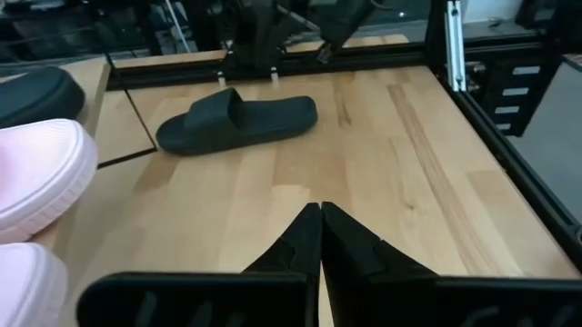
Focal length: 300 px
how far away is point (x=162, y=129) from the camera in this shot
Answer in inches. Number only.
17
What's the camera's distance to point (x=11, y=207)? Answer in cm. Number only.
14
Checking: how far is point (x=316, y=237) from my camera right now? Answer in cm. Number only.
8
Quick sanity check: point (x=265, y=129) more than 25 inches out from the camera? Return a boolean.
false
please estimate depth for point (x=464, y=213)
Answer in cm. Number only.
31
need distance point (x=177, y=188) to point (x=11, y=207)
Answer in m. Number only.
0.24
